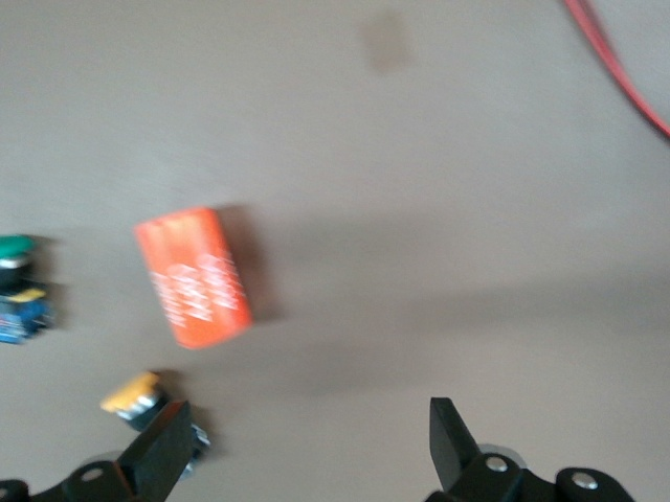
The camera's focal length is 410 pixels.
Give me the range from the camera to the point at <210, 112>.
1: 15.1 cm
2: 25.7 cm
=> 2
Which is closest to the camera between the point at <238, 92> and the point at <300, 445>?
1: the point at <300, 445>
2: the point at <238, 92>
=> 2
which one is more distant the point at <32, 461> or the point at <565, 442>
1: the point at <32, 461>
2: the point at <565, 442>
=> 1
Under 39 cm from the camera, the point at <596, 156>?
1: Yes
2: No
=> 1
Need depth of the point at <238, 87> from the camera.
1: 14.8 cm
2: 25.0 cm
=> 2
